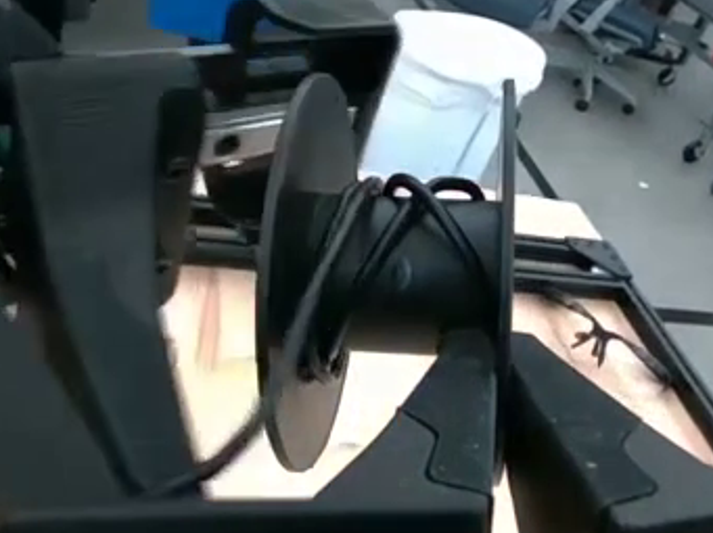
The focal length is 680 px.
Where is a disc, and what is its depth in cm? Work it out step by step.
Pixel: (312, 174)
Edges: (291, 469), (315, 77)
Apparent size = sqrt((315 - 291)^2 + (469 - 77)^2) = 393 px
Actual size: about 7.0 cm
Depth = focal length * actual size / apparent size = 680 * 7.0 / 393 = 12.1 cm
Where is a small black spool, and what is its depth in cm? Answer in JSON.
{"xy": [438, 291], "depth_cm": 12.1}
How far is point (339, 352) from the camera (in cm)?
12.7
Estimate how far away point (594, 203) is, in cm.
270.9
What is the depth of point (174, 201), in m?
0.111
